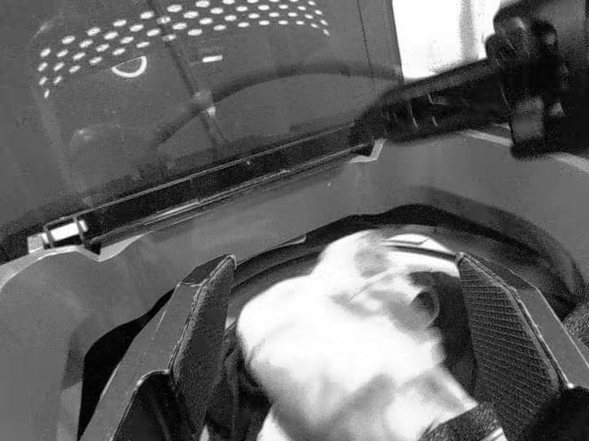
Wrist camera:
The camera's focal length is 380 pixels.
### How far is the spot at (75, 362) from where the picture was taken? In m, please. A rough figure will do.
0.29 m.

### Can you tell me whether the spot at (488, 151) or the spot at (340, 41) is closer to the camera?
The spot at (488, 151) is closer to the camera.

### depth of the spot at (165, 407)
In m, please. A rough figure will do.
0.07 m, roughly.

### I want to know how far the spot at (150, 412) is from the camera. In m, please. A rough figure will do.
The camera is 0.07 m from the spot at (150, 412).

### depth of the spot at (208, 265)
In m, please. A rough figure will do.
0.10 m from the camera.

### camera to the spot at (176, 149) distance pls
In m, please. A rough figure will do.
Its depth is about 0.37 m.

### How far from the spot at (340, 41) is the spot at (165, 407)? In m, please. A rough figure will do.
Around 0.40 m.

